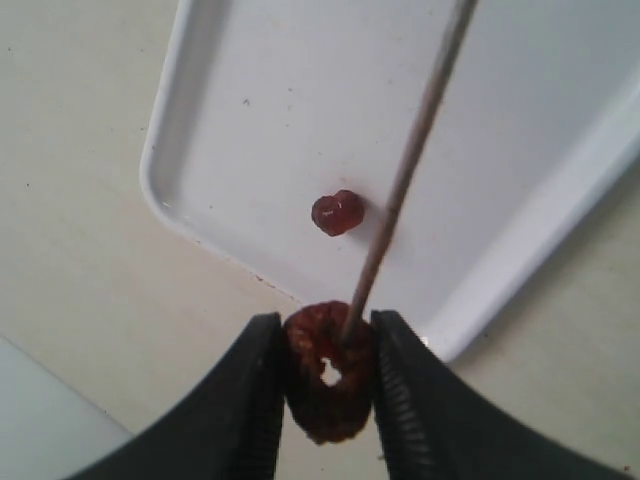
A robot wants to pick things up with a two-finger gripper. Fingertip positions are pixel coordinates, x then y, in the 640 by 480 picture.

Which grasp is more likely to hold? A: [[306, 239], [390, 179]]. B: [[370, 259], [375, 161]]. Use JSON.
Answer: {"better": "A", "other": "slips"}

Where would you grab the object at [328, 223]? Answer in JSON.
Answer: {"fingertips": [[324, 169], [358, 242]]}

